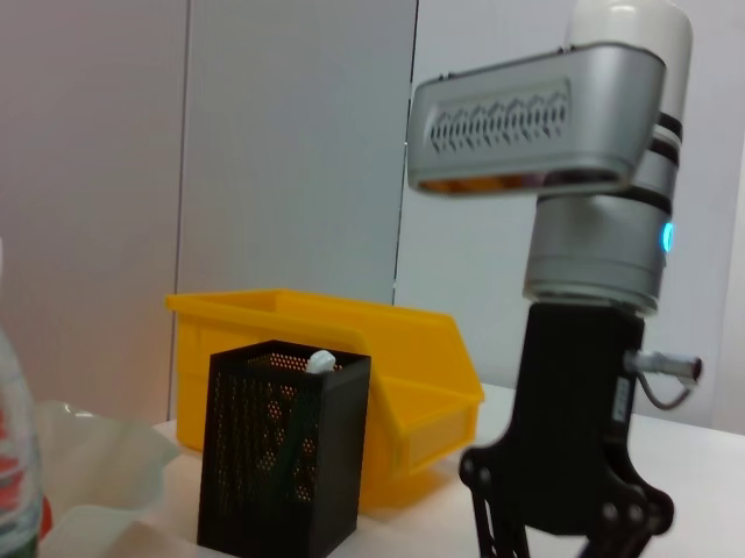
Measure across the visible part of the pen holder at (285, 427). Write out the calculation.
Actual size ≈ 9.5 cm
Edges: (204, 444), (361, 457)
Apparent size = √((361 - 204)² + (457 - 444)²) = 158 px
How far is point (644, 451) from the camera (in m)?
0.668
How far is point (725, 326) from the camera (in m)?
0.817
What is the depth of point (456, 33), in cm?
92.4
